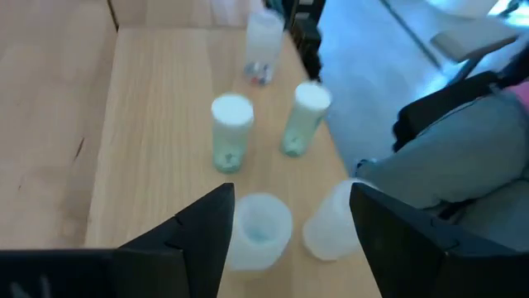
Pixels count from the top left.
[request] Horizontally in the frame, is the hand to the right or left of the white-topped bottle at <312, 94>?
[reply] left
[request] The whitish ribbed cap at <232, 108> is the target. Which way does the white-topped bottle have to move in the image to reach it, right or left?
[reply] left
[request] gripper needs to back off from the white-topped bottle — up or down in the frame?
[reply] down
